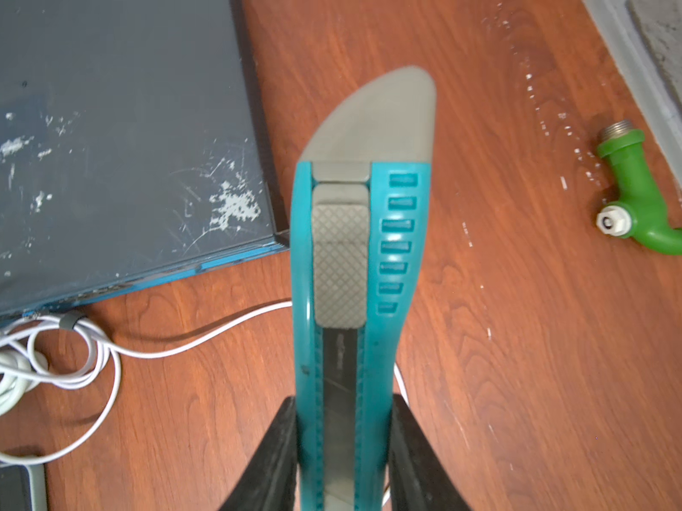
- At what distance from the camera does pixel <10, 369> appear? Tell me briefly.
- Looking through the camera, pixel <10, 369> is about 0.253 metres away.
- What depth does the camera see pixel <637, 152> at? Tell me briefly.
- Pixel <637, 152> is at a depth of 0.218 metres.
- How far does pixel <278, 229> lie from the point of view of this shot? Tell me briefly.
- Along the camera's viewing axis, pixel <278, 229> is 0.226 metres out.
